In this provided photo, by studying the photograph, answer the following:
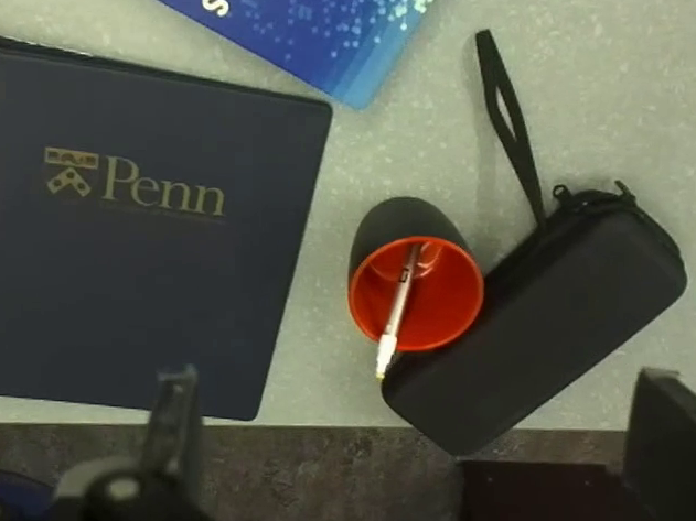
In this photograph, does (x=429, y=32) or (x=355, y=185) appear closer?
(x=429, y=32)

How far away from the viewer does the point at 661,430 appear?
15.4 centimetres

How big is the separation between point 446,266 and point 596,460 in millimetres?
1438

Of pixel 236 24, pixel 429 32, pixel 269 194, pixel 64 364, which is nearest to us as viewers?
pixel 236 24

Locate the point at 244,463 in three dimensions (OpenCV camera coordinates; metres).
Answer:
(-0.229, 0.448, 1.748)

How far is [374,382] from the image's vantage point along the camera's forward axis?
2.273 feet

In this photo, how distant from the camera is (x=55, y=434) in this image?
1.695 m

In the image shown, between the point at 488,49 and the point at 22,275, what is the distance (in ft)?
1.222

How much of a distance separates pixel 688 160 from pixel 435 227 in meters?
0.197

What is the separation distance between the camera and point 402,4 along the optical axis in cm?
51.0

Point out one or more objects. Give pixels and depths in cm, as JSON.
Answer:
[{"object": "pen", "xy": [397, 311], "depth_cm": 56.3}, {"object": "mug", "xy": [453, 293], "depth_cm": 58.8}]

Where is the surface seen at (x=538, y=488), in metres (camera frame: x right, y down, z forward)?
(0.417, 0.507, 1.825)

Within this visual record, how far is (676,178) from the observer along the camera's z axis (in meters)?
0.616

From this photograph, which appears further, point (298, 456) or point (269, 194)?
point (298, 456)

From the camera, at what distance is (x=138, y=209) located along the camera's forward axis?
1.916 feet

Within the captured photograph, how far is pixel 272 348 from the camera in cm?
66.3

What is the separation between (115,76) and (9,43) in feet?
0.246

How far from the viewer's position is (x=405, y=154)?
1.950ft
